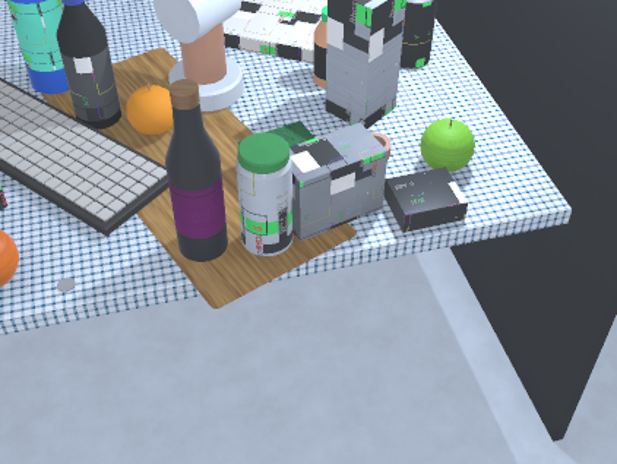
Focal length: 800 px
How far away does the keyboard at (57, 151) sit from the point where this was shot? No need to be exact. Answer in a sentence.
The keyboard at (57, 151) sits 1.07 meters from the camera.

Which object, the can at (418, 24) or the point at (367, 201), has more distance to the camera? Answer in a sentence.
Depth comparison of the can at (418, 24) and the point at (367, 201): the farther is the can at (418, 24).

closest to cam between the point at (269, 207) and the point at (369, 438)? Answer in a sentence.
Looking at the point at (269, 207) and the point at (369, 438), what sits nearer the lens is the point at (269, 207).

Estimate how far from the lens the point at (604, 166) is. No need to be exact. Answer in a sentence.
From the viewpoint of this photo, the point at (604, 166) is 1.14 meters away.

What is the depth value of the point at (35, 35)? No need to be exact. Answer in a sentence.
The point at (35, 35) is at a depth of 1.12 meters.

